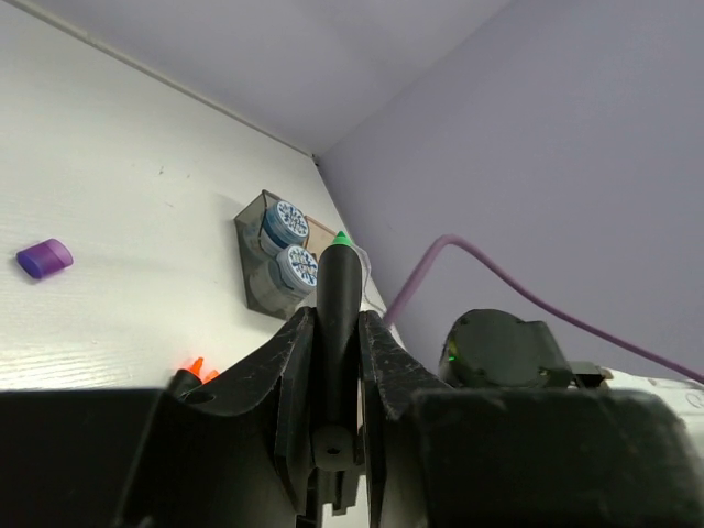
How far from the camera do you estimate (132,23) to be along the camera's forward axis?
58.3 cm

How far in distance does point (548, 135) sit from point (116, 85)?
0.70 meters

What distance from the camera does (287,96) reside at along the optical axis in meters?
0.82

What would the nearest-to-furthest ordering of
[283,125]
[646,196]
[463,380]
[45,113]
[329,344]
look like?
[329,344] → [463,380] → [45,113] → [646,196] → [283,125]

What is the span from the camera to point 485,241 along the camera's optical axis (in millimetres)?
831

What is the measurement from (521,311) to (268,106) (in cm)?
61.5

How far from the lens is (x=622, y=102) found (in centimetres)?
72.7

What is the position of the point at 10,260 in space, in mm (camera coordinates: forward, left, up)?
(329, 266, 8)

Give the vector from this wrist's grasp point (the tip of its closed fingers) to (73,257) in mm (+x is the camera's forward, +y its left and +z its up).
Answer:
(222, 240, 27)

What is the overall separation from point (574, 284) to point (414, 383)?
0.76 meters

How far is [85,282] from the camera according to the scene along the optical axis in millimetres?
371

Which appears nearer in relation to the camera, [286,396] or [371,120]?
[286,396]

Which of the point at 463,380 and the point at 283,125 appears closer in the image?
the point at 463,380

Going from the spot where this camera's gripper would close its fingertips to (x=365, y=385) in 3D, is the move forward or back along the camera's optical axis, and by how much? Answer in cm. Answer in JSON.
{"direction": "back", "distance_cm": 6.9}

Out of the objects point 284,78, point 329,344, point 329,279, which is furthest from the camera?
point 284,78

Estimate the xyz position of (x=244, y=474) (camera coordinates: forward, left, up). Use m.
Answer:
(0.052, 0.013, -0.025)

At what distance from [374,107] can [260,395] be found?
965mm

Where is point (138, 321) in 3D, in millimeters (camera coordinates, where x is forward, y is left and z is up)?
(393, 199, -47)

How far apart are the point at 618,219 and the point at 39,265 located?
794 mm

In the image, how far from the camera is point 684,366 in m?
0.66

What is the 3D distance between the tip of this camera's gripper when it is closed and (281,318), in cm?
43.0

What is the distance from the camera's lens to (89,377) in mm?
332

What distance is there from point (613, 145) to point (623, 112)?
57 mm

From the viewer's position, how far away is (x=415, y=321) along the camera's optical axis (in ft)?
2.93

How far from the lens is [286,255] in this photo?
526mm

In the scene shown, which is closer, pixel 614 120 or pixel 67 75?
pixel 67 75

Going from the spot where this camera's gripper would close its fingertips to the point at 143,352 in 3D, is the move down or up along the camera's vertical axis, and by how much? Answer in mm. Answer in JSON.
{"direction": "down", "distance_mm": 57}
